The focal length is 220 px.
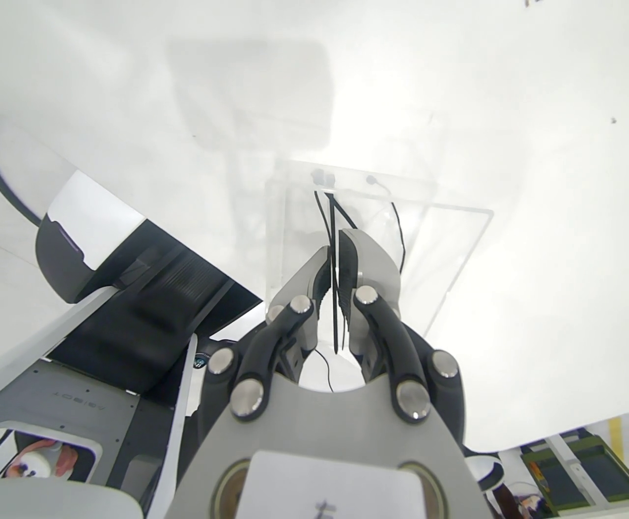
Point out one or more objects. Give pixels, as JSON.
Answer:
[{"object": "black zip tie", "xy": [335, 304]}, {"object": "clear tray", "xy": [461, 209]}]

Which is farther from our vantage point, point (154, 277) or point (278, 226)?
point (154, 277)

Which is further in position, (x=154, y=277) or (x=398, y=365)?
(x=154, y=277)

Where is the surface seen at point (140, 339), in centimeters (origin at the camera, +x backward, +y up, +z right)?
(-44.0, -19.4, -38.7)

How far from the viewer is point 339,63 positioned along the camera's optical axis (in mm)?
98

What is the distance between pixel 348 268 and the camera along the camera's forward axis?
4.18 inches

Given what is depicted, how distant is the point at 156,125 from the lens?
10.4cm

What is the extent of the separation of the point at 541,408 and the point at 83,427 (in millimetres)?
674

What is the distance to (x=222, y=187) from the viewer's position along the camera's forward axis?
12.0 centimetres

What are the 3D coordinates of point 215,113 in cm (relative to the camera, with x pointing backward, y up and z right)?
(-10.4, 6.1, -5.6)

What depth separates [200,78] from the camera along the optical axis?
97mm

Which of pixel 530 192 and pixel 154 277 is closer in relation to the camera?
pixel 530 192

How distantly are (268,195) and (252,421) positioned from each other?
0.102m

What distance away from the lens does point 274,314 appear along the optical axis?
83mm

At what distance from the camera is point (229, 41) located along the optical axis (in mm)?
92

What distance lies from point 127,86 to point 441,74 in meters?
0.142

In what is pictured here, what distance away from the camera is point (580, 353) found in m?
0.228

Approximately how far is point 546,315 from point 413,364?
0.210 meters
